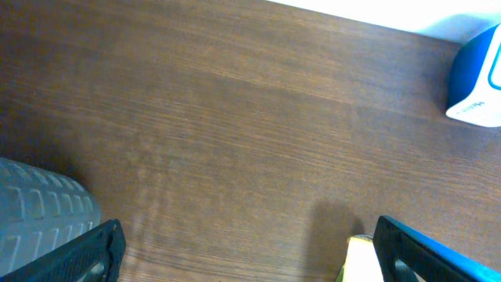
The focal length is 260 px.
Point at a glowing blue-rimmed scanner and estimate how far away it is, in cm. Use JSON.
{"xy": [473, 103], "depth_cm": 35.2}
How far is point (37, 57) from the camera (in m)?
0.365
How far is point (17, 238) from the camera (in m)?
0.179
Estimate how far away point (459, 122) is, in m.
0.396
